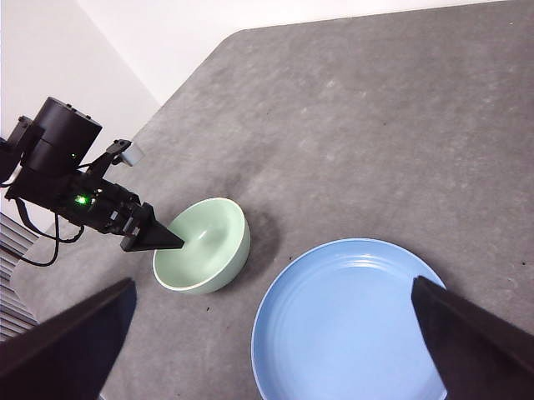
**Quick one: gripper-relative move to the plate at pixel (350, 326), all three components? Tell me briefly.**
Should be 7.6 cm to the right, 18.2 cm down and 20.0 cm forward.

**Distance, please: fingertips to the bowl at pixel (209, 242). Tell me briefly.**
It's 42.4 cm.

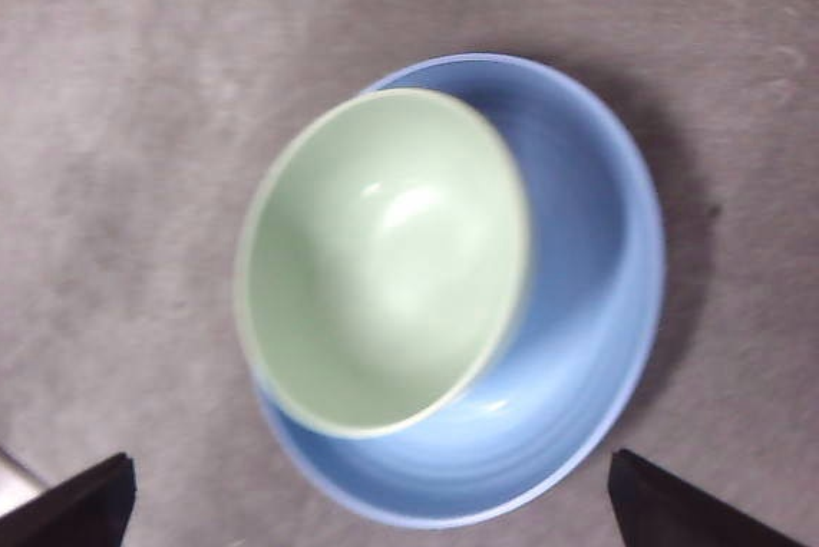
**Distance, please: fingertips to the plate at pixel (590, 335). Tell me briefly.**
It's 16.2 cm.

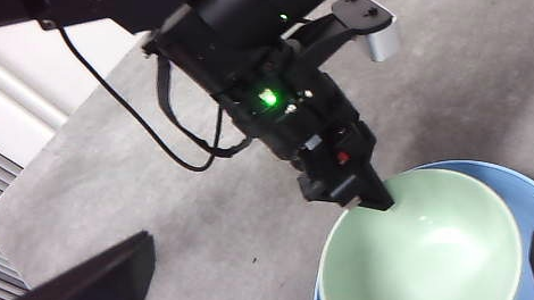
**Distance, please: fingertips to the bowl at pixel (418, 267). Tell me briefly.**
It's 26.3 cm.

